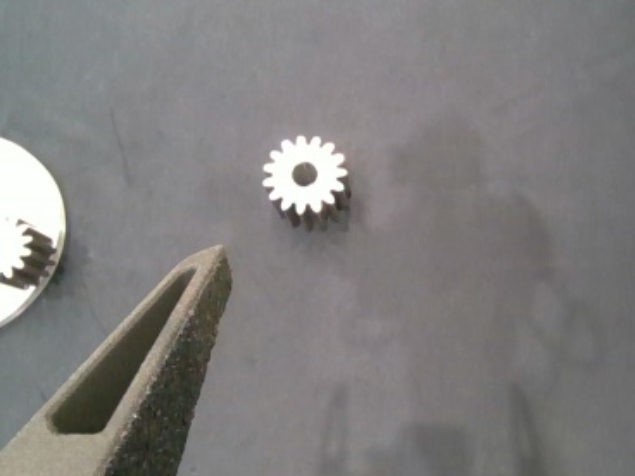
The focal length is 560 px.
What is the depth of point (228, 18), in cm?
39.7
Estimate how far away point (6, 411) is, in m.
0.340
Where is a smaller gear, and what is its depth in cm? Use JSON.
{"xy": [9, 250], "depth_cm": 32.3}
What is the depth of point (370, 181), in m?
0.369
